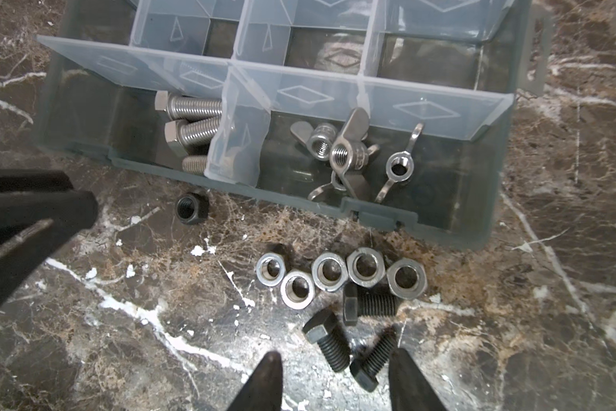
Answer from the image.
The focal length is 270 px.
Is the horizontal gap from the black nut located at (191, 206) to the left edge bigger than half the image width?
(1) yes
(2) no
(2)
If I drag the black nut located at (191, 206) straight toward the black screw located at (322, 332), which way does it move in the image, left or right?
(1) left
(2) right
(2)
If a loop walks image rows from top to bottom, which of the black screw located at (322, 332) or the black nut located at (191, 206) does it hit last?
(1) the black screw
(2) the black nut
(1)
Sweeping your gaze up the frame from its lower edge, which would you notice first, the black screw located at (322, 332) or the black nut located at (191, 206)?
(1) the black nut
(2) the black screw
(2)
